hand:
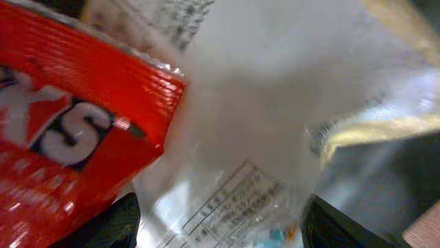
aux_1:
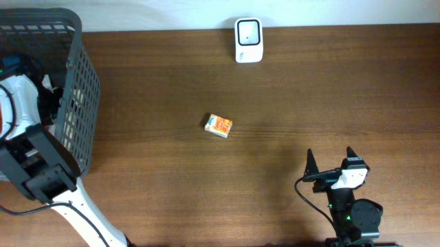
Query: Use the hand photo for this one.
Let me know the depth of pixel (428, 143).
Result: 10.2 centimetres.
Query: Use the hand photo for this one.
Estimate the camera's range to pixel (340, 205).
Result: 11.6 centimetres.
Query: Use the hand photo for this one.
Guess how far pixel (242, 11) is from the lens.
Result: 9.2 centimetres.
